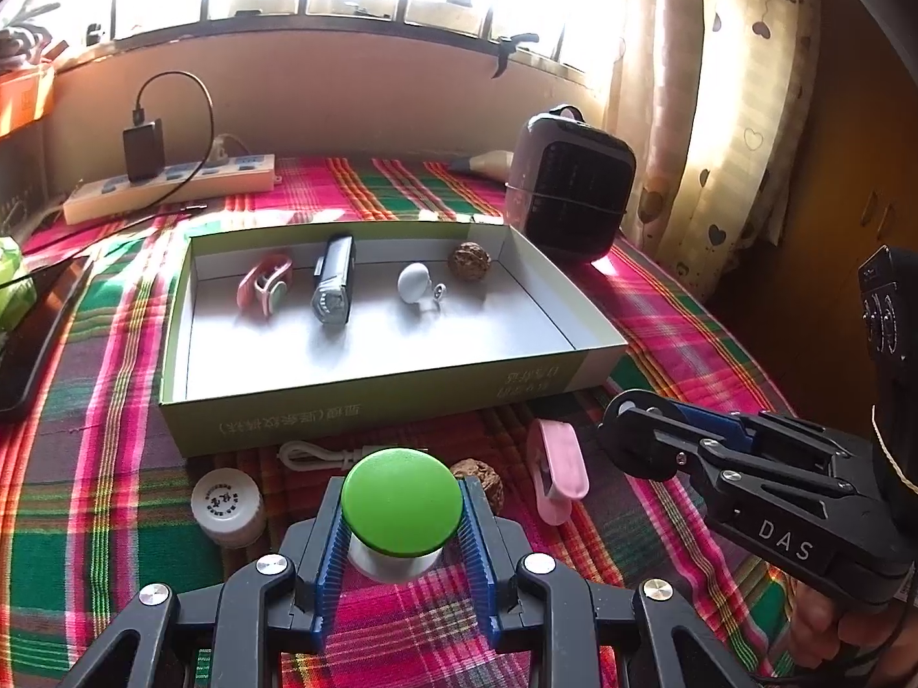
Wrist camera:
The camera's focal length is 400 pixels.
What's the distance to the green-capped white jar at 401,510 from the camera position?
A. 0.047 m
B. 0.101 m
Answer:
B
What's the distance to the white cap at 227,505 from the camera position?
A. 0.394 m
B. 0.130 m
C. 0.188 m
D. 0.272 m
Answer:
B
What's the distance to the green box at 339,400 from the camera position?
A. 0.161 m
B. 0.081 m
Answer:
A
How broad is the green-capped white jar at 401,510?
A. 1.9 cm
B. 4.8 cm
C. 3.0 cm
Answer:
C
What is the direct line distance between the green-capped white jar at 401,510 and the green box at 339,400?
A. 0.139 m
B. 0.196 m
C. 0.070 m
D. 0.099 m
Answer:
C
